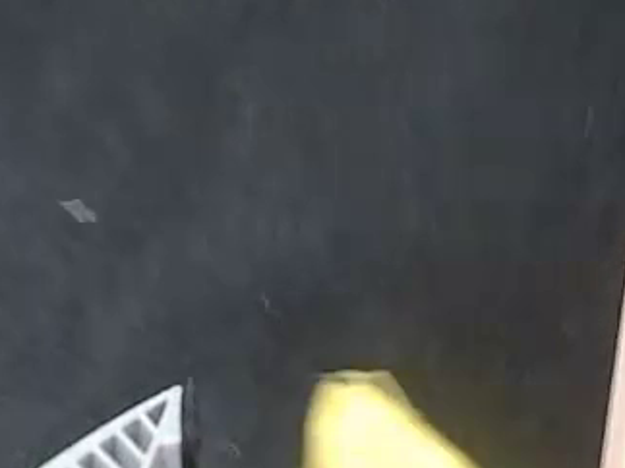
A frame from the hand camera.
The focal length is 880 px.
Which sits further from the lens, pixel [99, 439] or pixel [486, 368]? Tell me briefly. I think pixel [486, 368].
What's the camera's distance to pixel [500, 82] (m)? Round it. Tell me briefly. It's roughly 0.18 m from the lens.
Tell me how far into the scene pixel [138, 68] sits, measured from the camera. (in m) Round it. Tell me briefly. I'd say 0.17 m.
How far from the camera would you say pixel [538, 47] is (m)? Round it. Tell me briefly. Approximately 0.19 m.
